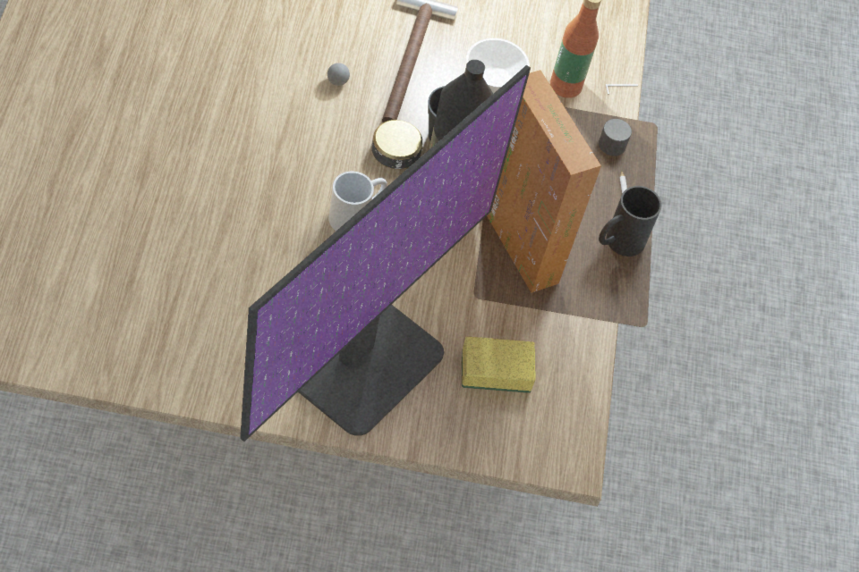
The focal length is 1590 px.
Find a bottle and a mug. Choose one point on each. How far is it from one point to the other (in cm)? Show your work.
Bottle: at (576, 51), depth ≈ 273.7 cm
Mug: at (632, 221), depth ≈ 258.5 cm
Offset in the image plane ≈ 30.9 cm
Depth offset = 273.7 - 258.5 = 15.2 cm
Straight-line distance = sqrt(offset in the image plane^2 + depth offset^2) = sqrt(30.9^2 + 15.2^2) = 34.4 cm
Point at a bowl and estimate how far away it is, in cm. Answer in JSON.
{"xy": [497, 60], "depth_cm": 285.0}
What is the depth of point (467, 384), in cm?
247.6
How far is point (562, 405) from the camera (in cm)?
249.1
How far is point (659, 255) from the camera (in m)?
3.424
